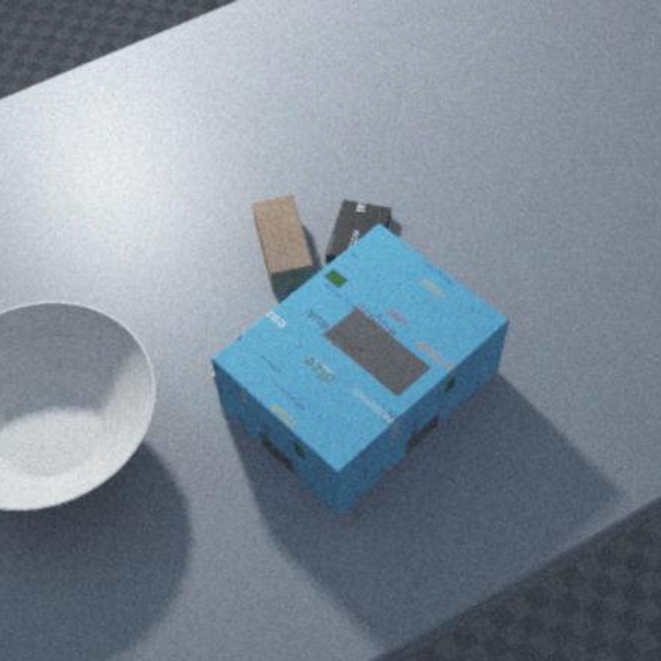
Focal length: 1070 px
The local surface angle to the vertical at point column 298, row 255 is 90 degrees.
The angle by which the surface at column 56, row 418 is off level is 0 degrees.
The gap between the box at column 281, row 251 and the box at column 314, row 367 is 2.7 cm.
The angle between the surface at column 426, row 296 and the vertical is 90 degrees.
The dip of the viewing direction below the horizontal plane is 56 degrees.
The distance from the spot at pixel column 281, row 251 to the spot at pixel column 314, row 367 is 12.8 cm.
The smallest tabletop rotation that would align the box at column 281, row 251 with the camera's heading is 12 degrees.
